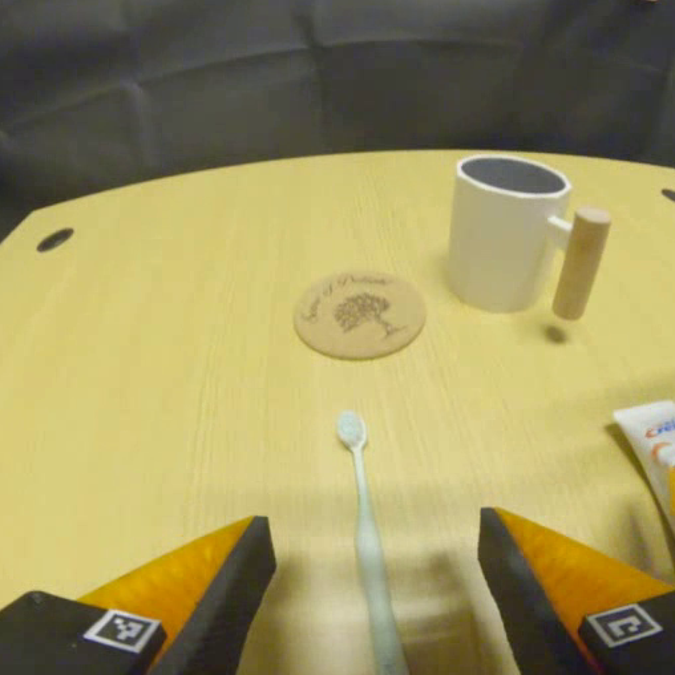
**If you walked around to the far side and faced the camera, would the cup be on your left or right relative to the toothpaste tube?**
right

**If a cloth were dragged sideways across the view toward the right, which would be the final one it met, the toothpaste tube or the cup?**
the toothpaste tube

